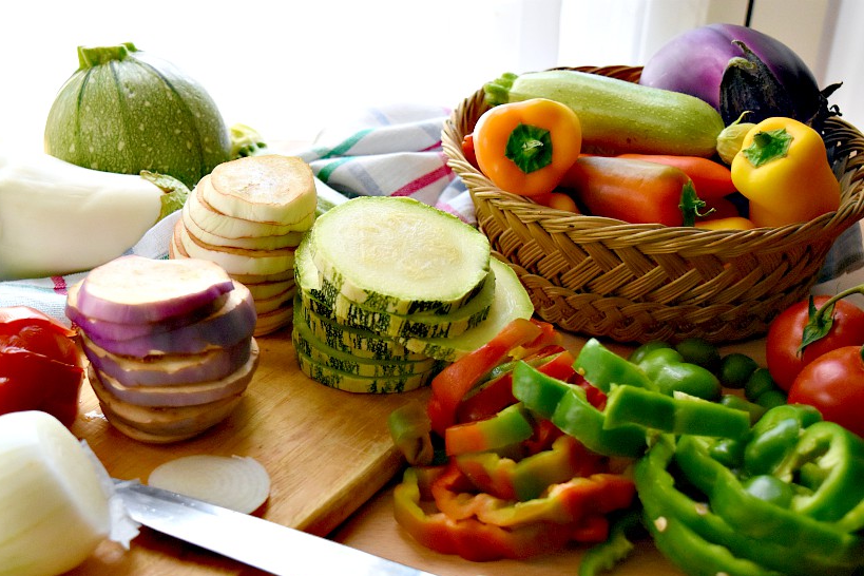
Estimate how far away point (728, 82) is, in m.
0.769
